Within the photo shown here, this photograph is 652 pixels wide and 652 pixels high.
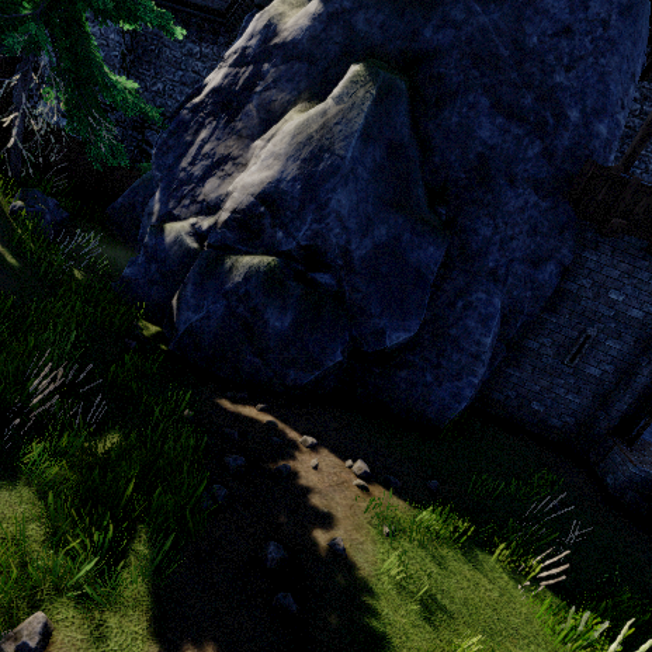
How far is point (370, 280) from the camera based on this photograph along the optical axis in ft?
27.8

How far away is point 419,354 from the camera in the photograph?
9.36m

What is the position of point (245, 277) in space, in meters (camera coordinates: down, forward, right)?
(-0.86, 8.20, -1.50)

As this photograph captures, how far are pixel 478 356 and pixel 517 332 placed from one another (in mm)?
1668

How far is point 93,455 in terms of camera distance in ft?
16.5

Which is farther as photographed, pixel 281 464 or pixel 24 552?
pixel 281 464

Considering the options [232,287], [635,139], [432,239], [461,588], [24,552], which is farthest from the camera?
[635,139]

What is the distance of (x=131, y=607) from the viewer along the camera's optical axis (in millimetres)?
3688

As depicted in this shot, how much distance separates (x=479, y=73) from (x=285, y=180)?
476cm

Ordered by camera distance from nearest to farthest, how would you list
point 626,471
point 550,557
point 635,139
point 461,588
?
point 461,588, point 550,557, point 626,471, point 635,139

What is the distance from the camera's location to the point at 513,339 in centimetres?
1096

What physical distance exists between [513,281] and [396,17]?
605 cm

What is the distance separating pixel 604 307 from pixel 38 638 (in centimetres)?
1165

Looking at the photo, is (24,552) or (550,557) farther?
(550,557)

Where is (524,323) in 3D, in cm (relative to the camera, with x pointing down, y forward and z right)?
(0, 1076, 448)

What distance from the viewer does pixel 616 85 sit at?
34.3 feet

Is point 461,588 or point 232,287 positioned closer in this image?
point 461,588

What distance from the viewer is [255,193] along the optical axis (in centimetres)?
871

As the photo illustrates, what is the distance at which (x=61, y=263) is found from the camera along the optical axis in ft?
28.5

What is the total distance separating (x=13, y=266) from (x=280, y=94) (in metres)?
6.36

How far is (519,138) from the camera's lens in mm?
9851

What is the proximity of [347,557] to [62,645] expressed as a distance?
305cm

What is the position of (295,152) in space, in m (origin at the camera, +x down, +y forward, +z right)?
(-3.21, 8.72, -0.60)
